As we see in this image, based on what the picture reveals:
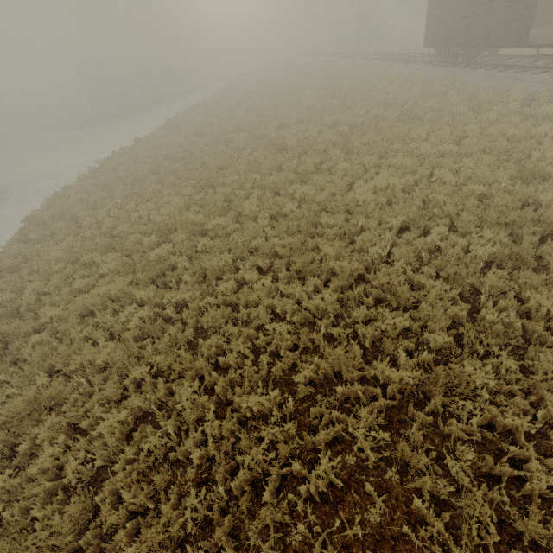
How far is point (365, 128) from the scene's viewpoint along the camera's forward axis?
1300cm

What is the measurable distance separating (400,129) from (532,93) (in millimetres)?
5890

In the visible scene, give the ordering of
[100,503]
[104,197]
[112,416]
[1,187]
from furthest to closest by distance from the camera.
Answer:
1. [1,187]
2. [104,197]
3. [112,416]
4. [100,503]

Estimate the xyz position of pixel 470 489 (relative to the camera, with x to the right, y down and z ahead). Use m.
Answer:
(2.50, 2.75, 3.57)

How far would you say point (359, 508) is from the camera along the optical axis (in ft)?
12.0

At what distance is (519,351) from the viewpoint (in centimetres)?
468

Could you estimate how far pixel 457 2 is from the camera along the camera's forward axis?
49.4 feet

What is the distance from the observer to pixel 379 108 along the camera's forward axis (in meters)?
14.6

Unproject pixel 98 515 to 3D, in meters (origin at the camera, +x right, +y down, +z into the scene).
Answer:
(-2.77, 3.71, 4.29)

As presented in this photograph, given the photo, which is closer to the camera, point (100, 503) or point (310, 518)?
point (310, 518)

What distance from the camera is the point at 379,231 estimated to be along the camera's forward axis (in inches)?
296

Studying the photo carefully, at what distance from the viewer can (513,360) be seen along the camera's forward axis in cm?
418

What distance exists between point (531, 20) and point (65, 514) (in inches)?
852

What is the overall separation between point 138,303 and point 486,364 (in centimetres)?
794

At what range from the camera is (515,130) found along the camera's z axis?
945 cm

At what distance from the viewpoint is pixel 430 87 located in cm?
1688

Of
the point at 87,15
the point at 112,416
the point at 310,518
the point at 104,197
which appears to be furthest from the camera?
the point at 87,15

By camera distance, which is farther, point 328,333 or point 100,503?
point 328,333

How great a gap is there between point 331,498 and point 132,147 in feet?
86.3

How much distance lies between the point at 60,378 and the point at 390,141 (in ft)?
45.9

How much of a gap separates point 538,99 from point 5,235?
26.7 metres

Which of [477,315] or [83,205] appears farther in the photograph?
[83,205]

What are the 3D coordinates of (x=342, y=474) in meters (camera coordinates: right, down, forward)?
(0.95, 2.85, 3.98)
